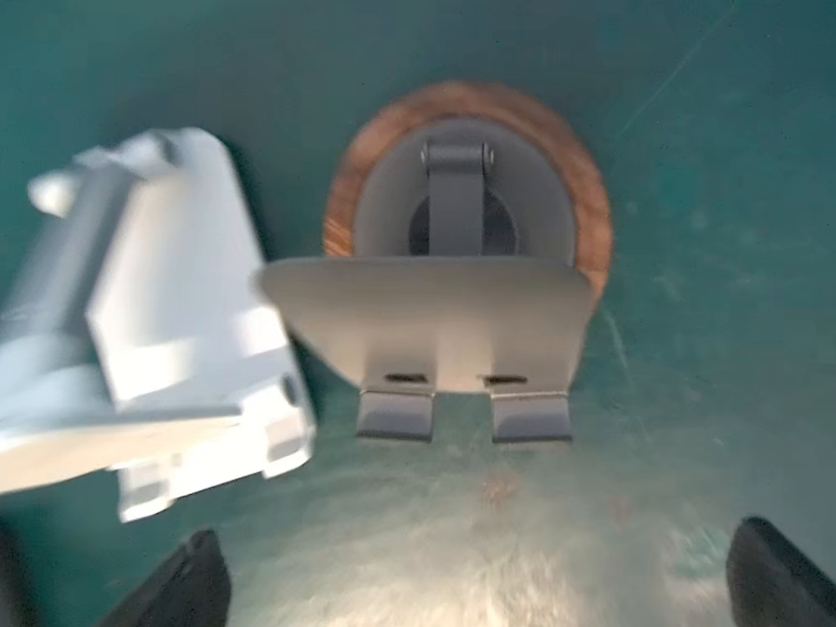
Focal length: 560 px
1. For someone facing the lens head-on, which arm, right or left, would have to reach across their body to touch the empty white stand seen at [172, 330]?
left
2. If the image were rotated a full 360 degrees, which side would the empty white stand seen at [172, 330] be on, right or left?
left
